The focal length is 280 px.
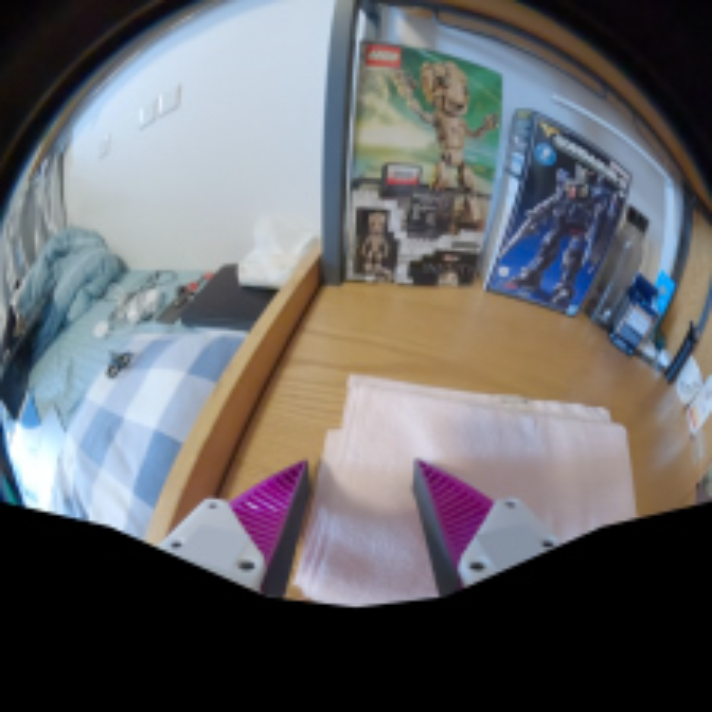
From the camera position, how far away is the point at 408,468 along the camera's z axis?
20.1 centimetres

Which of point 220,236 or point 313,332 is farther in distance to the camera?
point 220,236

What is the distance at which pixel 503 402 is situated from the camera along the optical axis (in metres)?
0.249

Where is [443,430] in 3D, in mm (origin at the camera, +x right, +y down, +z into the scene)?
(74, 65, 225)

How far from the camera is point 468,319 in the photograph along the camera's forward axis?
1.158ft

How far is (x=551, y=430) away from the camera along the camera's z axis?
0.220 m

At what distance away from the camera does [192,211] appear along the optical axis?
566 millimetres

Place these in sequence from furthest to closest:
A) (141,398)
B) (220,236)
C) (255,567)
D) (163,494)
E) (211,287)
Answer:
(220,236)
(211,287)
(141,398)
(163,494)
(255,567)

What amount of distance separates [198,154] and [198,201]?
0.449 ft

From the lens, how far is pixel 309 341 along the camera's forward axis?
312mm

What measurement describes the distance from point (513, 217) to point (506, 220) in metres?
0.012

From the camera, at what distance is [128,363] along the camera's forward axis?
32.7 cm

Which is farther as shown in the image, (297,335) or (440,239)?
(440,239)

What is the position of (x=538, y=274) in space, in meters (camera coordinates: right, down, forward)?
(0.284, -0.125, 0.352)

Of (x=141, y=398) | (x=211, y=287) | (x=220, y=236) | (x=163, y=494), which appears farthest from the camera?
(x=220, y=236)

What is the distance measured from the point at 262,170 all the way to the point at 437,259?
42.5 centimetres

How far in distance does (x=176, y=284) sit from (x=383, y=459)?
0.745m

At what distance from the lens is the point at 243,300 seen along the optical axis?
0.524 metres

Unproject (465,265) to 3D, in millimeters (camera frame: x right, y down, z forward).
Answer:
(163, -134, 379)

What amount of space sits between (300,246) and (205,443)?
1.518 feet

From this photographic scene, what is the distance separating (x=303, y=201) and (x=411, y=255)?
30.7 centimetres

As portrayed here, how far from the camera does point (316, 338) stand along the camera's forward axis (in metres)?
0.316

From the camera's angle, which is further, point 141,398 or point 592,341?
point 592,341
